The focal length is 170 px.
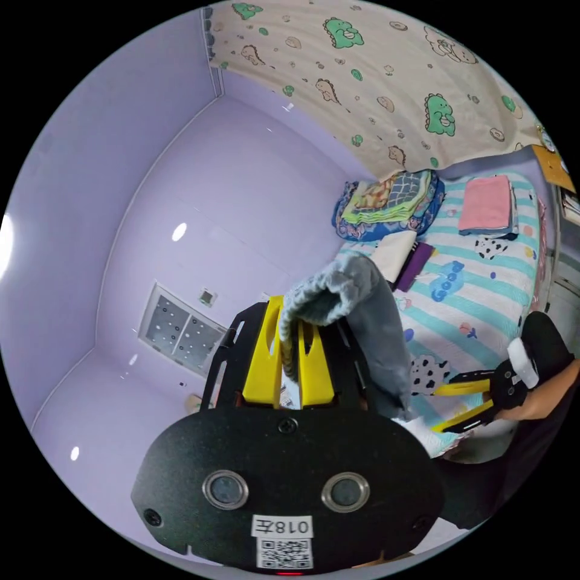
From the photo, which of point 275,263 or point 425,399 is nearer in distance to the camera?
point 425,399

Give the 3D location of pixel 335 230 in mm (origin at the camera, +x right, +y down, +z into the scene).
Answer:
(557, -807, 2016)

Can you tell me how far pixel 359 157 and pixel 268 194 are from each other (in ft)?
3.511

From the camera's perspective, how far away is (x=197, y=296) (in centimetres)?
195.9

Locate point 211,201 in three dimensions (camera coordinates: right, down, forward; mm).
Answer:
(-924, -1078, 1673)

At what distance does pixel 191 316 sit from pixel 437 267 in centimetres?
259.0

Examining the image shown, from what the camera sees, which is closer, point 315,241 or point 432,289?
point 432,289

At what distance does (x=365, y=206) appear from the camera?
1.469m

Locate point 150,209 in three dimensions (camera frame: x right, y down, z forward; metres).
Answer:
(-1.763, -1.066, 1.523)

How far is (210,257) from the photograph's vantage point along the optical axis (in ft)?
6.094

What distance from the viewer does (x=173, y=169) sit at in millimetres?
1439

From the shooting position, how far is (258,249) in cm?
193.1

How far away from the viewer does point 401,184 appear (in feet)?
3.574

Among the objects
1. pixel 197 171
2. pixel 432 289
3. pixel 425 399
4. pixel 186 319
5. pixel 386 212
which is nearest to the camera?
pixel 425 399

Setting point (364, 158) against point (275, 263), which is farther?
point (275, 263)

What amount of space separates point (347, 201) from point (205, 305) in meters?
2.151

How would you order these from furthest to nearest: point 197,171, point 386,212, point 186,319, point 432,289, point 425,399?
point 186,319 > point 197,171 > point 386,212 > point 432,289 > point 425,399

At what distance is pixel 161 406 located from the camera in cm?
206.6

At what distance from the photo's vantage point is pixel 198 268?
1866mm

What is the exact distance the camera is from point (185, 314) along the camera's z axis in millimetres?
2014

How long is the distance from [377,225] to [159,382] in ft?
12.788

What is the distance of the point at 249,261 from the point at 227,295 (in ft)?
1.626

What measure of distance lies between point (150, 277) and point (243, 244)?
1.341m
